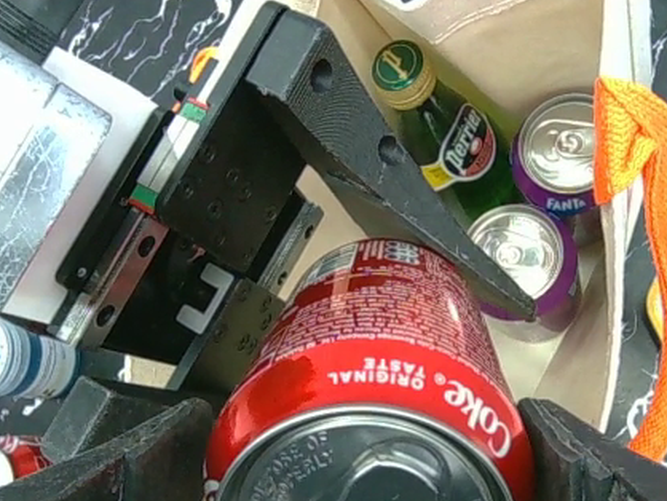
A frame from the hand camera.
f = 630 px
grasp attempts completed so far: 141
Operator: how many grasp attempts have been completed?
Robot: 141 grasp attempts have been completed so far.
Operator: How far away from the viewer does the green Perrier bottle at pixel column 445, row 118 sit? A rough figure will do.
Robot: 31 centimetres
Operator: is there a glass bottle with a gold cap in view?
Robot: Yes, there is.
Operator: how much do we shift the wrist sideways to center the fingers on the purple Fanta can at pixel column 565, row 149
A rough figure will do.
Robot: right: 10 centimetres
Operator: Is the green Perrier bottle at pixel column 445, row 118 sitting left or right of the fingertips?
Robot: right
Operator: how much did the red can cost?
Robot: Can't tell from the photo.
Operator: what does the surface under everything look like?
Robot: It's a black surface with white marble-style veins.
